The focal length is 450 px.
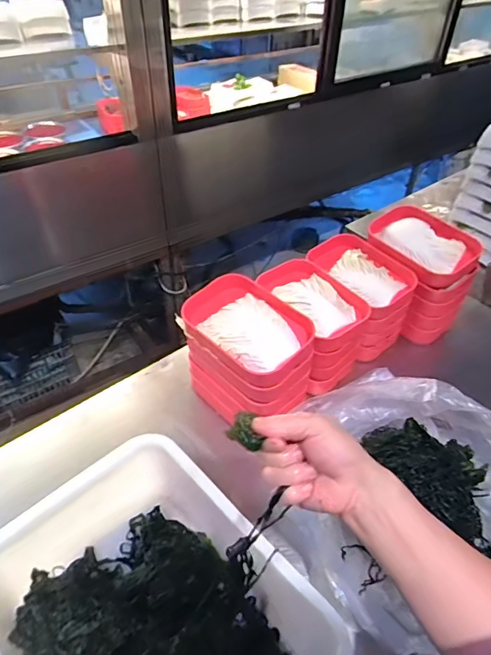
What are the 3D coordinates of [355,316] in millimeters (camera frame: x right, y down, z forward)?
(179, -18, 725)

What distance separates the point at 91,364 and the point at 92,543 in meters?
1.165

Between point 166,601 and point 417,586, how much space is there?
250 millimetres

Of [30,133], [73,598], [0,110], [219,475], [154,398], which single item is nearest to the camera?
[73,598]

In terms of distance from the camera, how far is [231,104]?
5.223ft

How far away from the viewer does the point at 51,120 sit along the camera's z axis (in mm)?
1531

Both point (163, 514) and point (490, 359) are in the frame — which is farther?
point (490, 359)

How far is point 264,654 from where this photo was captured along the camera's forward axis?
18.60 inches

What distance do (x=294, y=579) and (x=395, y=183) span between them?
93.99 inches

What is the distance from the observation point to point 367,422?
0.638 metres

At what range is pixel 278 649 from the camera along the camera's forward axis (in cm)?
48.5

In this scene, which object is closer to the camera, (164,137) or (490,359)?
(490,359)

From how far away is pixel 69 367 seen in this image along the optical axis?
1604mm

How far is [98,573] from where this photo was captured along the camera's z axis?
20.88 inches

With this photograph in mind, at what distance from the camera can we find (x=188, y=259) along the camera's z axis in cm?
155.2

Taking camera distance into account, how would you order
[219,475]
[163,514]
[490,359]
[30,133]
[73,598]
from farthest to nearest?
[30,133]
[490,359]
[219,475]
[163,514]
[73,598]

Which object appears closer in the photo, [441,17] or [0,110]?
[441,17]

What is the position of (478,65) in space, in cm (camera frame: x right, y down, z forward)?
(80.9, -90.9, 154.7)

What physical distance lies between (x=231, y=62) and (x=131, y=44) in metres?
1.271

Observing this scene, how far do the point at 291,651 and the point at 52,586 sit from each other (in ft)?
0.903

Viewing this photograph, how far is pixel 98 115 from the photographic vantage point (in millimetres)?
1591

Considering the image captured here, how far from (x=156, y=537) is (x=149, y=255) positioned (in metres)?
1.025

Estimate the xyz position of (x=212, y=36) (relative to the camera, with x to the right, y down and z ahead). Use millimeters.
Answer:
(-104, -928, 1422)
